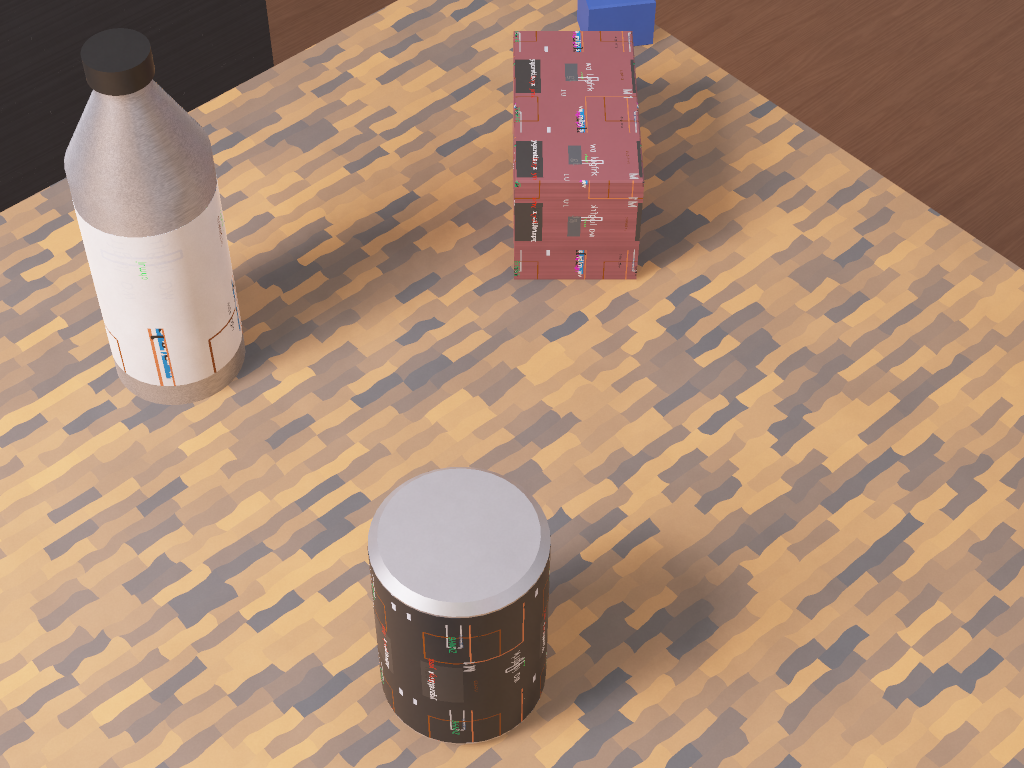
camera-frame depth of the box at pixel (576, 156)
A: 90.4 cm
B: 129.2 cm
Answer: A
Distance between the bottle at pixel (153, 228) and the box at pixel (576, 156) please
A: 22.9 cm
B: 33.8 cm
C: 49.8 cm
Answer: A
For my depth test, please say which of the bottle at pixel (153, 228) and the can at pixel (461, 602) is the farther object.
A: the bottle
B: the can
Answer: A
